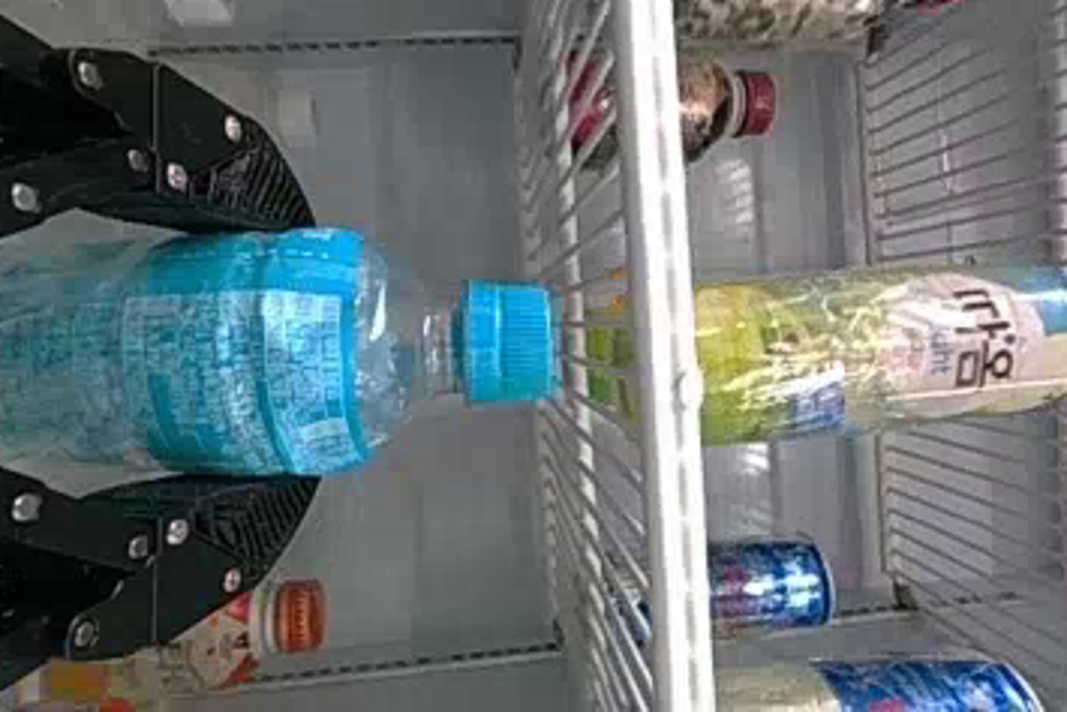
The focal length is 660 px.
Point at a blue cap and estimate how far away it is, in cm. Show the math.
Position in the image: (509, 359)
Edge pixels: (505, 288), (510, 402)
Apparent span = sqrt((510 - 505)^2 + (402 - 288)^2) = 114 px
Actual span: about 3.2 cm
Depth = focal length * actual span / apparent span = 660 * 3.2 / 114 = 18.5 cm
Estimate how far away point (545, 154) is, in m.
0.391
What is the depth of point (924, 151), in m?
0.482
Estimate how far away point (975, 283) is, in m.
0.214
